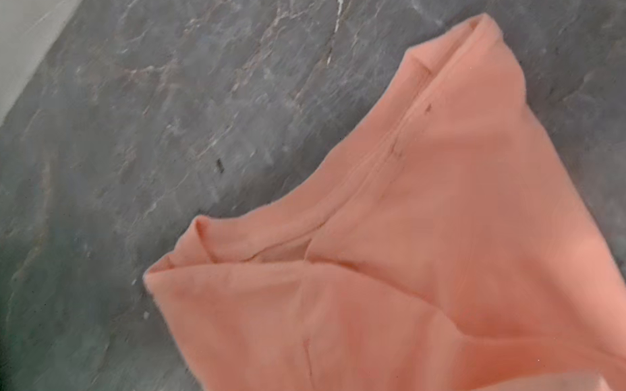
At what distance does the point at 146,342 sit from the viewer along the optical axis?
1.078 ft

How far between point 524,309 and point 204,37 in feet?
0.770

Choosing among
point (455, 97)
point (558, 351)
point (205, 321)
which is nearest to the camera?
point (558, 351)

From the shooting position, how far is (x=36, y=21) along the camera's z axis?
40.3 centimetres

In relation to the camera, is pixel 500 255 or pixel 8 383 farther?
pixel 8 383

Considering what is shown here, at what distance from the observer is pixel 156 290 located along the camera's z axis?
11.63 inches

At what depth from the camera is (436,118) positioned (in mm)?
193

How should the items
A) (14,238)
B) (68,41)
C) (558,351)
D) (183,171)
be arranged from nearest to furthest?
(558,351)
(183,171)
(68,41)
(14,238)

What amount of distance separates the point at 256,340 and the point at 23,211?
277 millimetres

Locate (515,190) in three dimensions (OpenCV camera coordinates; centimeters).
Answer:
(8.1, -0.2, 17.1)

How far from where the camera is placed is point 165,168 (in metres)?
0.316

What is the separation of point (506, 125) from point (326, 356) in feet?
0.438

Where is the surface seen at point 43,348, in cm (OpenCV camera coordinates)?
(-22.0, 12.2, 41.1)

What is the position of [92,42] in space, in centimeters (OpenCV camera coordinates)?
(-15.3, -10.1, 36.6)

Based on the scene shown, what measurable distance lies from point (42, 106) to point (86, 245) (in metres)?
0.115

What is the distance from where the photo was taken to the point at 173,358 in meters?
0.311

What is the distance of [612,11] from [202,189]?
0.764ft

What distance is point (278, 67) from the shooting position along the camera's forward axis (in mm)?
259

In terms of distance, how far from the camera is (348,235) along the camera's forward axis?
22.0cm

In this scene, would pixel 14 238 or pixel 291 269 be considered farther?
pixel 14 238

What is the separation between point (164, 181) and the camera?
317mm

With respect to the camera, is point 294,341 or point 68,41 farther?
point 68,41

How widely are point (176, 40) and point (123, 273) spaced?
0.507 ft
